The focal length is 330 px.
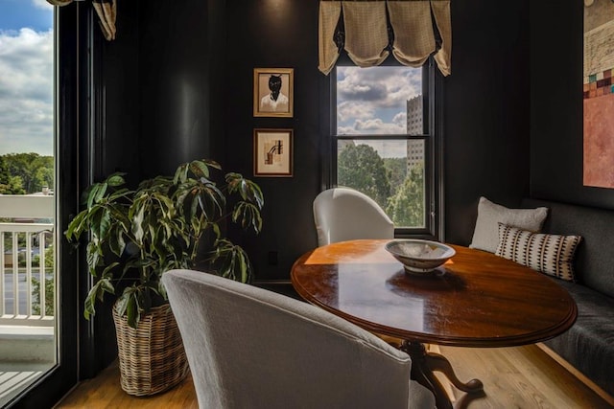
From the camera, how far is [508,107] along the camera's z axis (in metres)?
2.84

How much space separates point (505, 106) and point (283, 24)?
6.60 ft

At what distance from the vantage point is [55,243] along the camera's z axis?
1670 mm

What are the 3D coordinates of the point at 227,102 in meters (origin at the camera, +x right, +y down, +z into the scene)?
(-0.66, -0.84, 2.75)

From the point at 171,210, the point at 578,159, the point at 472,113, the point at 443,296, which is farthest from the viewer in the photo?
the point at 472,113

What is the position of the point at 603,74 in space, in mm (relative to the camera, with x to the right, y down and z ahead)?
(1949, -856, 2174)

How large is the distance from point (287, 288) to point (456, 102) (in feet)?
7.07

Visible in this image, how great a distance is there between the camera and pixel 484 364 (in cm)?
189

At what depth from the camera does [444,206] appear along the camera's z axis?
9.39ft

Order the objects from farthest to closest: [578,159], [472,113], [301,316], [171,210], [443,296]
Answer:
[472,113] → [578,159] → [171,210] → [443,296] → [301,316]

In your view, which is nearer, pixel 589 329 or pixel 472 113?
pixel 589 329

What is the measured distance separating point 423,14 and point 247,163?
188 centimetres

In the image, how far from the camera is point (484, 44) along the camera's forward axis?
2.82m

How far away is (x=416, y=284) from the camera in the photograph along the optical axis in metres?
1.17

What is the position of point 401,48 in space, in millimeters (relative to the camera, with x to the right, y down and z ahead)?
(766, -1268, 2686)

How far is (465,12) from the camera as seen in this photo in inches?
111

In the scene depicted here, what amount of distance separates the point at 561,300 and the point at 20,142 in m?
2.24

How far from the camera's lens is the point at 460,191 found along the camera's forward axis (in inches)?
113

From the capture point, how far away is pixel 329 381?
2.03ft

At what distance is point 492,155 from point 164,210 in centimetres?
267

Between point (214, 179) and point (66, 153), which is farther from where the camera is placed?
point (214, 179)

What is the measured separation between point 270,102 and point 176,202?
1.50 meters
